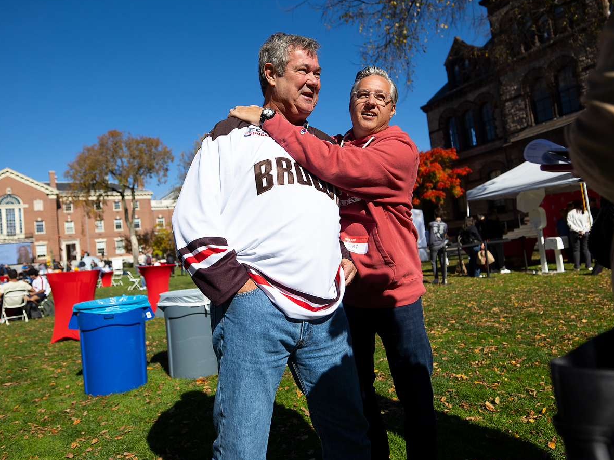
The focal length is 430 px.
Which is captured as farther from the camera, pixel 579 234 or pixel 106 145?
pixel 106 145

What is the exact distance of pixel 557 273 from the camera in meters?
11.4

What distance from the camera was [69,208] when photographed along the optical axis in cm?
5931

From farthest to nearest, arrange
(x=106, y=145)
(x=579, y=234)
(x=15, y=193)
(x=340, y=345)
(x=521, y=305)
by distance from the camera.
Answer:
(x=15, y=193) → (x=106, y=145) → (x=579, y=234) → (x=521, y=305) → (x=340, y=345)

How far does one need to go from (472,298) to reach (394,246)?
7.77m

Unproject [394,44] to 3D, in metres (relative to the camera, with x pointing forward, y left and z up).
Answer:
(9.29, -1.89, 3.98)

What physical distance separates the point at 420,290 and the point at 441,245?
1062 centimetres

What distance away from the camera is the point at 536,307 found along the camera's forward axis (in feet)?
24.6

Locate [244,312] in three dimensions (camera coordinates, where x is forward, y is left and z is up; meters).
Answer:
(1.66, 0.24, -0.32)

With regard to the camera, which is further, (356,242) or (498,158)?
(498,158)

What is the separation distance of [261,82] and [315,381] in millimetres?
1437

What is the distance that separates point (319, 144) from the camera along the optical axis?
1.81m

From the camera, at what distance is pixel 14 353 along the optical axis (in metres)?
8.01

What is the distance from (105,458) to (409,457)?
2.66 m

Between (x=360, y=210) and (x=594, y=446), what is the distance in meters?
1.55

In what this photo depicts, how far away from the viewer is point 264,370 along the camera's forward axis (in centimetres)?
170

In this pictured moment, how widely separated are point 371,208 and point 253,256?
0.70 meters

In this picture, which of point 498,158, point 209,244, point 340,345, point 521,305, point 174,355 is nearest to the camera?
point 209,244

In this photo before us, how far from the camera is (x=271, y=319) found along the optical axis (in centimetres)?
167

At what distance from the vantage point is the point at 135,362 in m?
5.09

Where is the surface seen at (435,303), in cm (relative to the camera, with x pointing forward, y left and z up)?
(893, -264, -152)

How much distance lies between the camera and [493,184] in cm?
1443

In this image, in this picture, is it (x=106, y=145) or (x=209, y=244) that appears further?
(x=106, y=145)
